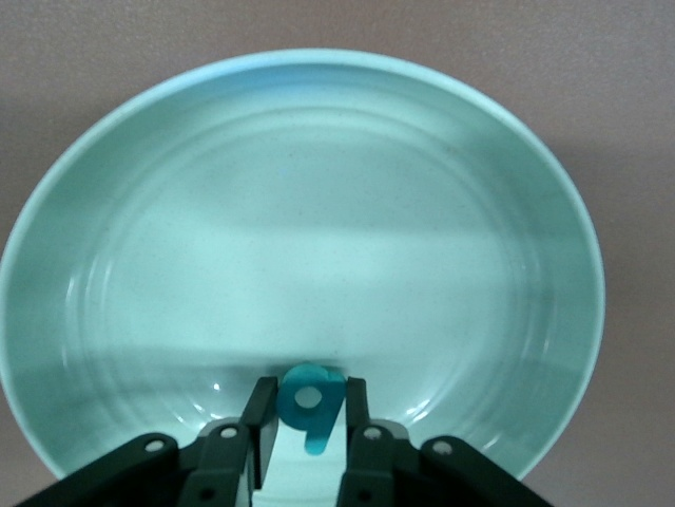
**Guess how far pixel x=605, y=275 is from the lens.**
approximately 16.4 centimeters

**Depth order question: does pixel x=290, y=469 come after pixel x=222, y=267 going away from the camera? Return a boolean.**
true

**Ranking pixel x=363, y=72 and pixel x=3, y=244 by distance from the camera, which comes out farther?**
pixel x=3, y=244

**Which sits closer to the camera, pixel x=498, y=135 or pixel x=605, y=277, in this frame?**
pixel x=498, y=135

